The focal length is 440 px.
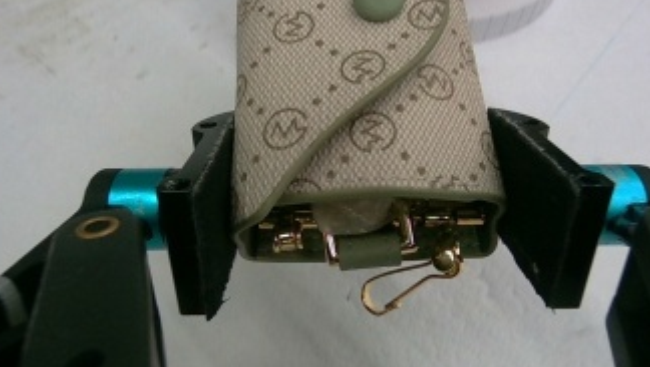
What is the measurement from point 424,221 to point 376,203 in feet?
0.041

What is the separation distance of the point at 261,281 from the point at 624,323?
105 millimetres

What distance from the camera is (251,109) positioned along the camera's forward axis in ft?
0.315

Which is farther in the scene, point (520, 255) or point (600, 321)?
point (600, 321)

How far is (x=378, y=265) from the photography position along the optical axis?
9.4cm

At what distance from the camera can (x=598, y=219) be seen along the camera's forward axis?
0.076 m

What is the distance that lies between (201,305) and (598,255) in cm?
14.1

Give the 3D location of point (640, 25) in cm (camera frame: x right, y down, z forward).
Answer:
(16.8, -8.4, 22.4)

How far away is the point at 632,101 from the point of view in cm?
19.5

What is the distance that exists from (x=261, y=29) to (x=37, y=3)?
0.190 metres

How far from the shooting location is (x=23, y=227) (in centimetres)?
15.8

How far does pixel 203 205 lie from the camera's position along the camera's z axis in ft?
0.263

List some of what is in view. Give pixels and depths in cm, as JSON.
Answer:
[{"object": "key pouch", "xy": [362, 85], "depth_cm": 9.1}]

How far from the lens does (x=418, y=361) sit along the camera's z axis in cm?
13.7

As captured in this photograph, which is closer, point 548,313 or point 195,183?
point 195,183

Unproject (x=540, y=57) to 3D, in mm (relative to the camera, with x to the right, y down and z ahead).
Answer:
(106, -62, 209)

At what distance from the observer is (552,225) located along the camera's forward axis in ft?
0.267

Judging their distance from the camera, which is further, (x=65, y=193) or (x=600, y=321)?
(x=65, y=193)
